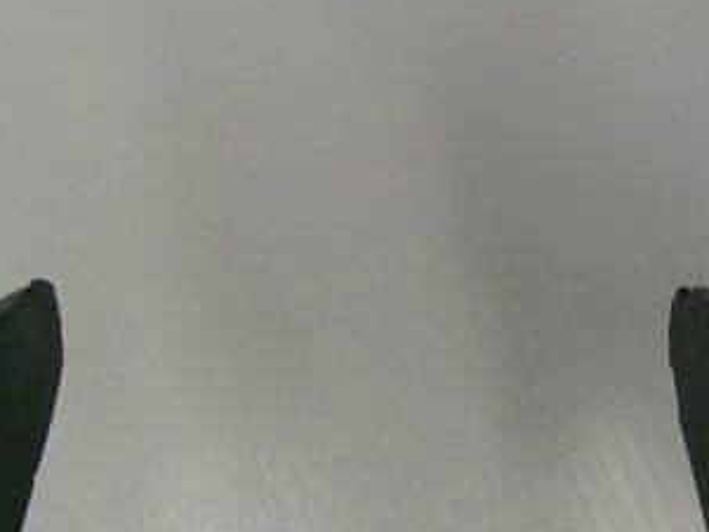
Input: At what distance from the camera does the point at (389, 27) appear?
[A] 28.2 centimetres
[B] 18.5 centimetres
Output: A
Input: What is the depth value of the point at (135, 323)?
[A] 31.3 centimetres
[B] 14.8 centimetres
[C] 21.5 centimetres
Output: A
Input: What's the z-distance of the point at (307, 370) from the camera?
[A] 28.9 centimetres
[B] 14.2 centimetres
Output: A
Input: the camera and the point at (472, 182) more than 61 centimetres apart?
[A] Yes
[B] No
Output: B
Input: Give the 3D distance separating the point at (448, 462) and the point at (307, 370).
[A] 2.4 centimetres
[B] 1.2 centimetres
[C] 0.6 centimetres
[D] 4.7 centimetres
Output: D
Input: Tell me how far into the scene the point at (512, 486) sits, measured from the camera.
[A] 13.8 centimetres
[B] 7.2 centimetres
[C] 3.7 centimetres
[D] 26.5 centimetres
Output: D
